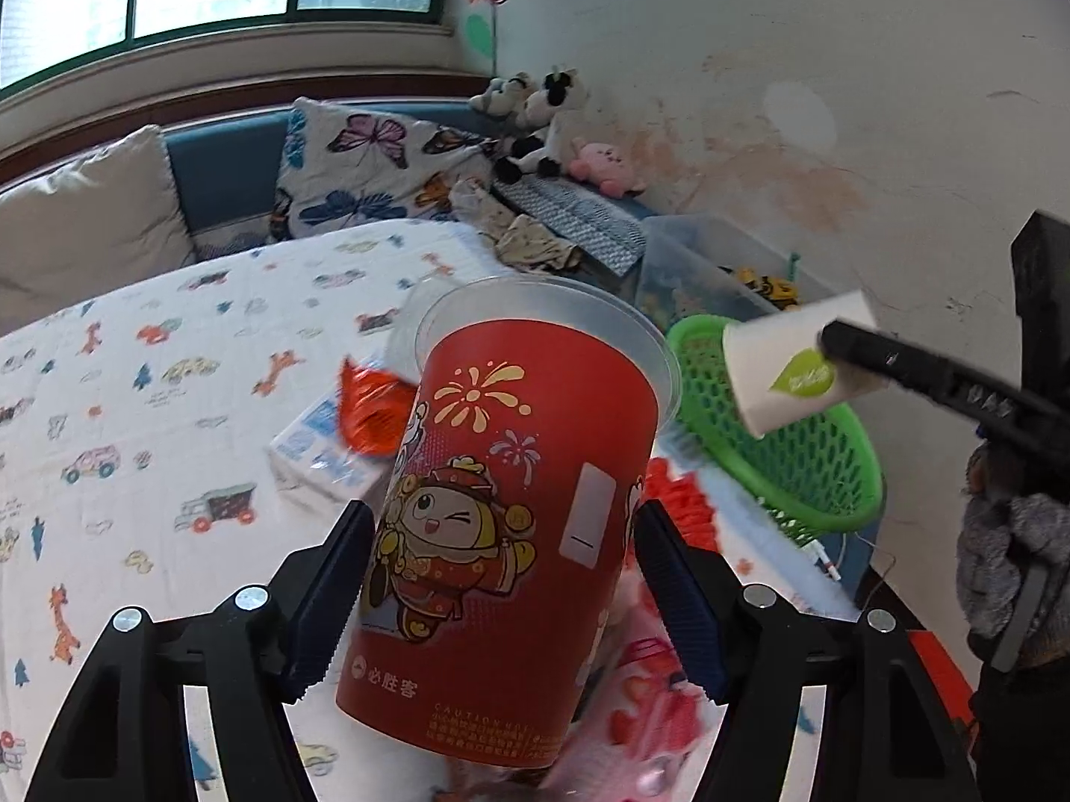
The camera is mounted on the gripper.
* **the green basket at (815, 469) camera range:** 44.0 cm.
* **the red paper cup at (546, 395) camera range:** 10.6 cm.
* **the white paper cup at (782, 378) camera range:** 19.7 cm.
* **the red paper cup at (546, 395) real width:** 5.9 cm.
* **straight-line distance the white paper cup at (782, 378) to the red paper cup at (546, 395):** 15.9 cm.
